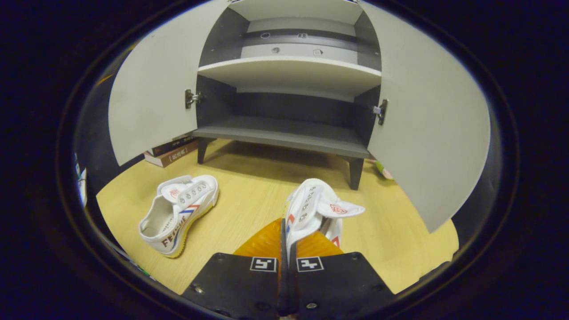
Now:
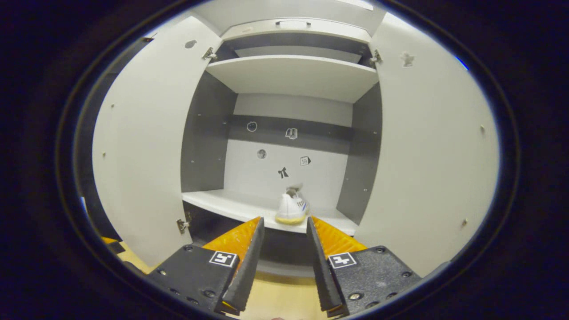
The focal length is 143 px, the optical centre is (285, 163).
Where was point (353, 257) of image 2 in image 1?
on the gripper
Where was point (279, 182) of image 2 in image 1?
hidden
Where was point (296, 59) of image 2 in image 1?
out of view
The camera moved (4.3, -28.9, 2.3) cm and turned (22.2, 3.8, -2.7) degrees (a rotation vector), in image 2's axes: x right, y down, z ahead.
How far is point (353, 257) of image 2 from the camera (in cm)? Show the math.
Match in image 1: it moves with the camera, so can't triangulate
Depth ≈ 6.1 cm
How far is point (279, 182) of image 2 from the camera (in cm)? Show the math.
Match in image 1: hidden, so can't triangulate
Depth ≈ 55.8 cm
